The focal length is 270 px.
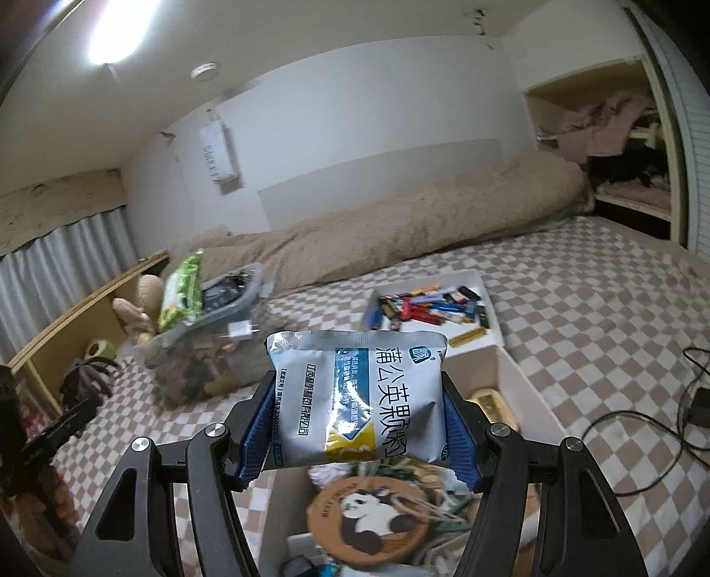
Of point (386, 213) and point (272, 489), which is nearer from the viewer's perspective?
point (272, 489)

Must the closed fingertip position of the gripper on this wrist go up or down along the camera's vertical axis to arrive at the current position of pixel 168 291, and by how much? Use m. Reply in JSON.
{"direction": "up", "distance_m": 0.068}

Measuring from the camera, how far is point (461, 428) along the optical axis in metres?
0.081

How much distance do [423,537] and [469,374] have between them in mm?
208

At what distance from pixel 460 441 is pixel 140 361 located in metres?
0.692

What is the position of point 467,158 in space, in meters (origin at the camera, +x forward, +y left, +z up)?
(1.057, -0.506, 0.678)

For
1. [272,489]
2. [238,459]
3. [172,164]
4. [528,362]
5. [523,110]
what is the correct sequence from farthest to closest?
[172,164], [523,110], [528,362], [272,489], [238,459]

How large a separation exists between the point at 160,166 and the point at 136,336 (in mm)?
1123

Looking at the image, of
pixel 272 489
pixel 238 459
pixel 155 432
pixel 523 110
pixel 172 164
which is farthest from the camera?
pixel 172 164

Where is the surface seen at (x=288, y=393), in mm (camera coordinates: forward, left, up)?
(103, 28, -35)

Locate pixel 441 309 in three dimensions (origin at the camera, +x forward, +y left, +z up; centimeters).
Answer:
(59.5, -18.7, -0.8)

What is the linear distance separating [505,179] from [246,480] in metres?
1.160

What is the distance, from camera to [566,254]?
0.620 meters

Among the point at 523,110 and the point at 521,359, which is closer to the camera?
the point at 521,359

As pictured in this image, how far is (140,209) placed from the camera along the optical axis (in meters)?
1.133

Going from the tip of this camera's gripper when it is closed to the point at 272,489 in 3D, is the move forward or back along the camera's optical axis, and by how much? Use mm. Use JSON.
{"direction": "forward", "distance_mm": 72}

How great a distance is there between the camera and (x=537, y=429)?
0.685 feet

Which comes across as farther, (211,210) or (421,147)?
(211,210)

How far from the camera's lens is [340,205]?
1.172 m

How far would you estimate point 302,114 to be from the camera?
0.981 metres

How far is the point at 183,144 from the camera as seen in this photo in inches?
39.40

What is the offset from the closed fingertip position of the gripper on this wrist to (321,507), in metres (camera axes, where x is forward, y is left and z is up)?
(0.065, 0.033, -0.142)

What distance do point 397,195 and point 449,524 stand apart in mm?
1026

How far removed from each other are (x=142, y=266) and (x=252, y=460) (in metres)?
1.332

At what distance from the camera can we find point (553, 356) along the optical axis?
36.7 cm

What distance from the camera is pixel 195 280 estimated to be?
504mm

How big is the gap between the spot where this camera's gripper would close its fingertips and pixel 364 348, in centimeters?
2.0
